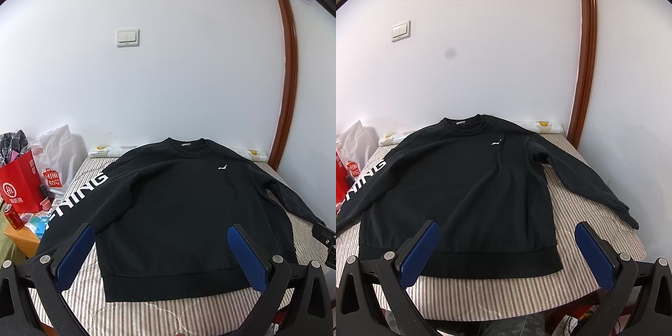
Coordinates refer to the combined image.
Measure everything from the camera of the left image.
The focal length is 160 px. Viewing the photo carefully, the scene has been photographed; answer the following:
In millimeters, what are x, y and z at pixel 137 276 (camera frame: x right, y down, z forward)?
(-58, 209, 252)

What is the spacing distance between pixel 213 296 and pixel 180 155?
19.64 inches

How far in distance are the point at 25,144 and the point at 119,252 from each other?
64.8 cm

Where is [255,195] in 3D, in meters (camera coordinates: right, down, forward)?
(0.304, 0.092, 0.487)

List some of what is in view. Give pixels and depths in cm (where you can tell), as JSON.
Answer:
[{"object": "black sweatshirt", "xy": [177, 207], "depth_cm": 42.3}, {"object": "red paper bag", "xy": [18, 183]}, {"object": "white plastic bag", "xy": [57, 160], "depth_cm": 52.1}, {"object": "red can", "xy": [13, 217]}, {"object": "striped table", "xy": [154, 315]}]

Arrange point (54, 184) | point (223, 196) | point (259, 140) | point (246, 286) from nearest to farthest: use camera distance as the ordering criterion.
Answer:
point (246, 286) < point (223, 196) < point (54, 184) < point (259, 140)

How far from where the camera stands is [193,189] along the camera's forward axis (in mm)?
497

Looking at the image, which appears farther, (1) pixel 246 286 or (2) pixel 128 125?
(2) pixel 128 125

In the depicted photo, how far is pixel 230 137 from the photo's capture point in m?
0.694

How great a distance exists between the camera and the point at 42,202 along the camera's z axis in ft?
1.716

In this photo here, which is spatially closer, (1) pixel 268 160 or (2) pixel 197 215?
(2) pixel 197 215

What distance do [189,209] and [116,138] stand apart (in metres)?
0.429

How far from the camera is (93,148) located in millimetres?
630

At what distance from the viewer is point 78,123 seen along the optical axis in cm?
58.5

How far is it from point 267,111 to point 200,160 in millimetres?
443

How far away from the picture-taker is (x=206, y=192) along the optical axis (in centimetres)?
49.1

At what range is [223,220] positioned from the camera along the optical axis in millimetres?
395

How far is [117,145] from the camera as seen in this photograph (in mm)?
659
